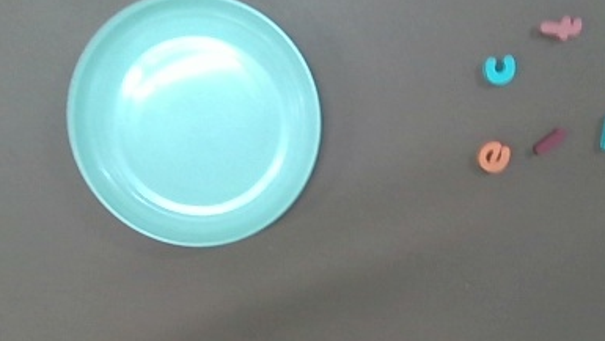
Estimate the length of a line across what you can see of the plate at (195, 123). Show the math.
Real span ≈ 19.7 cm
Edge pixels: (68, 118), (319, 118)
Apparent span = 319 - 68 = 251 px
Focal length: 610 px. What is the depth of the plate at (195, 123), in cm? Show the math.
Distance = focal length × real span / apparent span = 610 × 19.7 / 251 = 47.9 cm
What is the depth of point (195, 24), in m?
0.47
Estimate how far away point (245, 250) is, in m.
0.53
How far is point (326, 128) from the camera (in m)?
0.51
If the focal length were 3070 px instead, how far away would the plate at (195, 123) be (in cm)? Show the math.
Distance = focal length × real span / apparent span = 3070 × 19.7 / 251 = 241.0 cm
